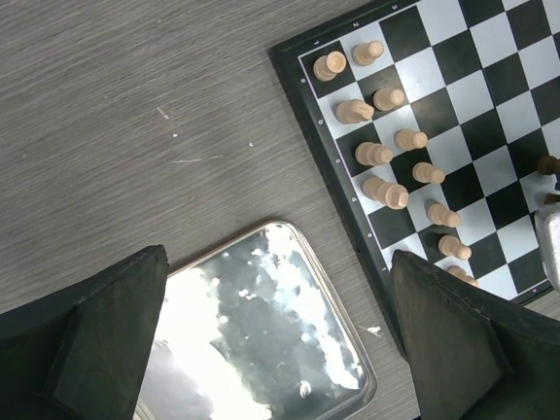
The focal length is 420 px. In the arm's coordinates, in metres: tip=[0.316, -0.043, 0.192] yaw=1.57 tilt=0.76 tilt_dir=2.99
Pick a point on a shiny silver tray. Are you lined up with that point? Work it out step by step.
Shiny silver tray: at (260, 372)
Spot straight below the gripper: (246, 199)
Gap right in the image ≈ 0.009 m
Gap up in the image ≈ -0.146 m
Image right, in the arm's axes = (cos(yaw), sin(yaw)) = (cos(1.57), sin(1.57)) = (0.001, 1.000)
Image up, in the arm's axes = (-sin(yaw), cos(yaw)) = (-1.000, 0.001)
Move = gap right × image right + gap up × image up = 0.009 × (0.001, 1.000) + (-0.146) × (-1.000, 0.001) = (0.146, 0.009) m
Goal = tip + move = (0.316, -0.043) + (0.146, 0.009) = (0.462, -0.034) m
Distance to move = √(0.146² + 0.009²) = 0.146 m
Lined up (within 0.02 m)? 0.146 ≥ 0.02, so no
